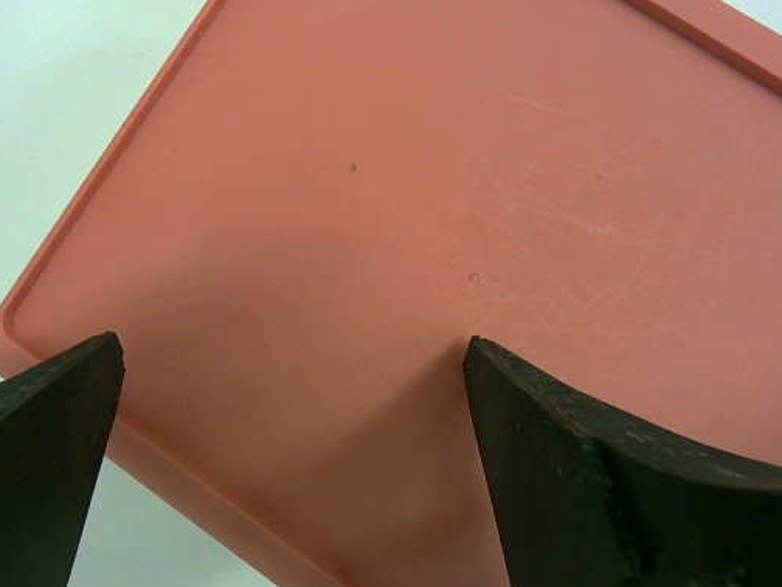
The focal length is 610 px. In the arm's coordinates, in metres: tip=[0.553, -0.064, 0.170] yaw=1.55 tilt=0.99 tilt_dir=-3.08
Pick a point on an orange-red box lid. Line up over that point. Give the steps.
Orange-red box lid: at (438, 135)
Spot straight below the gripper: (296, 349)
Error right in the picture ~ 0.038 m
Error up in the picture ~ 0.054 m
Picture right, in the arm's axes = (cos(yaw), sin(yaw)) = (cos(1.55), sin(1.55)) = (0.021, 1.000)
Picture up, in the arm's axes = (-sin(yaw), cos(yaw)) = (-1.000, 0.021)
Move = error right * picture right + error up * picture up = 0.038 * (0.021, 1.000) + 0.054 * (-1.000, 0.021) = (-0.053, 0.039) m
Goal = tip + move = (0.553, -0.064) + (-0.053, 0.039) = (0.500, -0.025) m
Length of the move = sqrt((-0.053)**2 + 0.039**2) = 0.066 m
Lined up before moving (within 0.02 m)? 0.066 >= 0.02, so no
